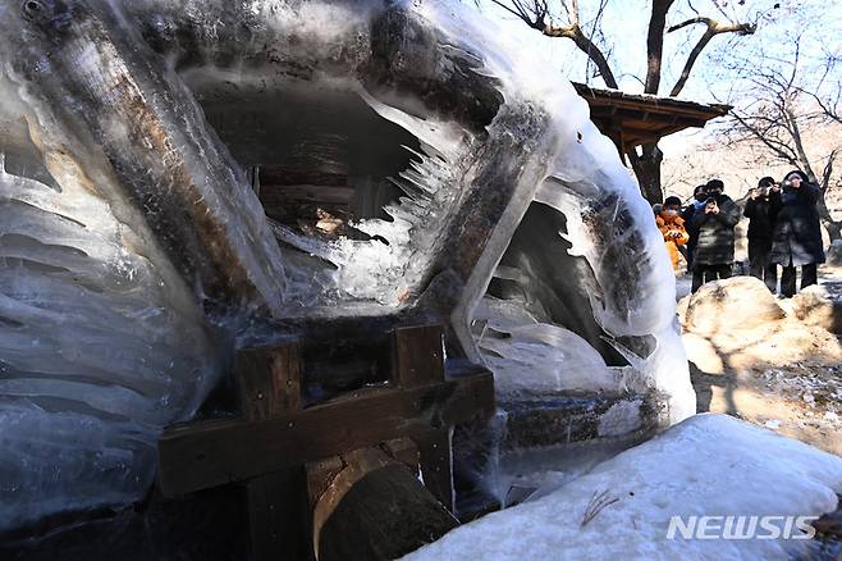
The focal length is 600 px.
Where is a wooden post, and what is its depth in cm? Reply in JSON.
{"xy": [426, 373], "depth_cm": 196.8}
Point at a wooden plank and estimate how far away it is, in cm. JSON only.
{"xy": [312, 433], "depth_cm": 182.8}
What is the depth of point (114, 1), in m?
1.894
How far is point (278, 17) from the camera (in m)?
2.028
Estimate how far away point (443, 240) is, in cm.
223.0
